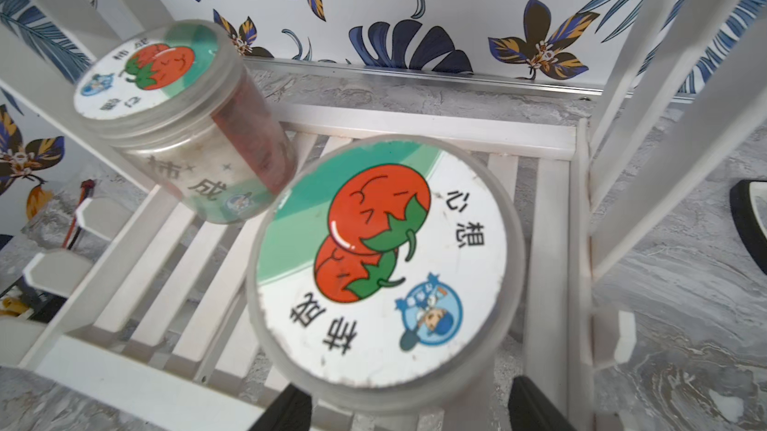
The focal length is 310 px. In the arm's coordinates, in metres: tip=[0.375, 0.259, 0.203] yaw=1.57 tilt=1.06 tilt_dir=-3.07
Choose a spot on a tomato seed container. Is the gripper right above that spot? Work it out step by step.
Tomato seed container: pixel (170, 100)
Going straight down, the gripper lands at: (415, 395)
Gap right in the picture ≈ -0.114 m
Gap up in the picture ≈ 0.112 m
Picture right, in the arm's axes = (cos(yaw), sin(yaw)) = (cos(1.57), sin(1.57)) = (0.001, 1.000)
Picture up, in the arm's axes = (-sin(yaw), cos(yaw)) = (-1.000, 0.001)
Move = gap right × picture right + gap up × picture up = -0.114 × (0.001, 1.000) + 0.112 × (-1.000, 0.001) = (-0.112, -0.114) m
Goal = tip + move = (0.375, 0.259) + (-0.112, -0.114) = (0.263, 0.145) m
Length of the move = √((-0.112)² + (-0.114)²) = 0.160 m
Lined up (within 0.02 m)? 0.160 ≥ 0.02, so no
